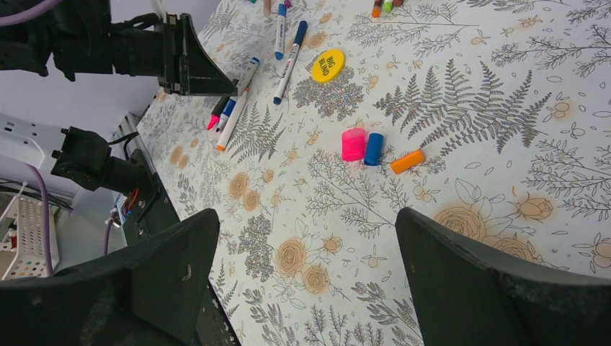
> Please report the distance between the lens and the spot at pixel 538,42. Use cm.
26.6 cm.
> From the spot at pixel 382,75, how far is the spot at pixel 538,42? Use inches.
5.7 in.
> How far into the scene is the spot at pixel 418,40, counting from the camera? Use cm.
34.4 cm.
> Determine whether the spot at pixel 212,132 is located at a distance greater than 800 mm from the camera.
No.
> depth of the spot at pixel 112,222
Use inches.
25.0 in.
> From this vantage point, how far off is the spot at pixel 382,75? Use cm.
35.6 cm.
